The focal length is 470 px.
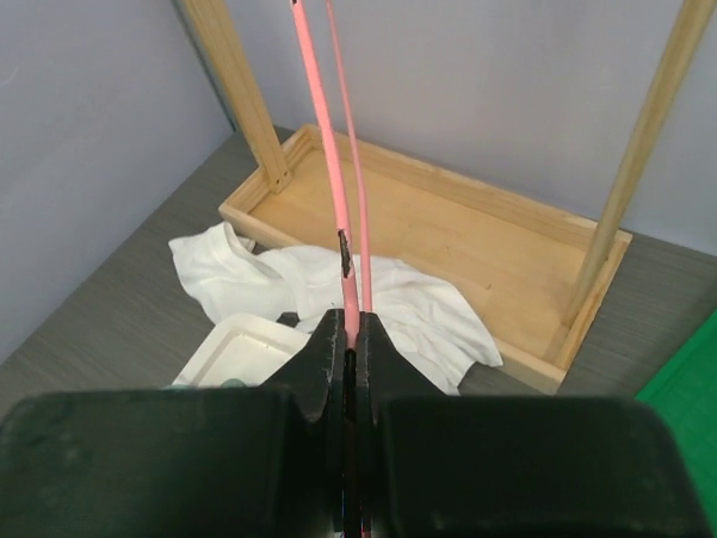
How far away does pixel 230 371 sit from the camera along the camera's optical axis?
38.2 cm

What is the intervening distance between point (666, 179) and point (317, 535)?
2.208 feet

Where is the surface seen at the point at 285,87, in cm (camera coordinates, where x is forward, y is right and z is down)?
(84.9, -13.3, -33.1)

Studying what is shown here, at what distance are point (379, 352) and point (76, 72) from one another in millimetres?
786

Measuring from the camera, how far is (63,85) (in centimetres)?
68.1

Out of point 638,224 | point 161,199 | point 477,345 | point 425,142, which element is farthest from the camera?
point 161,199

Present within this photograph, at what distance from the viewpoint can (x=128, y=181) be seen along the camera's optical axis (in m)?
0.822

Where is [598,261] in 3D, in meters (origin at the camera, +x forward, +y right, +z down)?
(0.480, 0.249, -0.007)

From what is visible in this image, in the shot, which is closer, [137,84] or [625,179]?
[625,179]

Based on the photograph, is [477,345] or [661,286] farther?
[661,286]

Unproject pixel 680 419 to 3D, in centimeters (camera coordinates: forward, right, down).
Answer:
(51.7, 36.2, 16.9)

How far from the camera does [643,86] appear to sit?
1.698ft

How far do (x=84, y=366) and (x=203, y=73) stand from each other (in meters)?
0.558

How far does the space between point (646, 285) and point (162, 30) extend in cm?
84.7

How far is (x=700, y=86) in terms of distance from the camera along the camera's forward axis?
487 mm

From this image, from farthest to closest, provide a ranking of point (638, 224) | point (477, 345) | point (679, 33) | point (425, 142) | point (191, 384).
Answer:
point (425, 142)
point (638, 224)
point (477, 345)
point (191, 384)
point (679, 33)

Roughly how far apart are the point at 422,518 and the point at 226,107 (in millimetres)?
1020

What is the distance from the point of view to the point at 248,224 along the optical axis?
738 mm

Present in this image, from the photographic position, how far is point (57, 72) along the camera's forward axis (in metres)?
0.669

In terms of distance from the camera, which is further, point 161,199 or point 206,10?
point 161,199

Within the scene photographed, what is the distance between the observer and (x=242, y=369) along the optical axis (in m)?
0.381

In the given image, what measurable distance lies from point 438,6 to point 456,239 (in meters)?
0.315

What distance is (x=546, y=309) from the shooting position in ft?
2.034
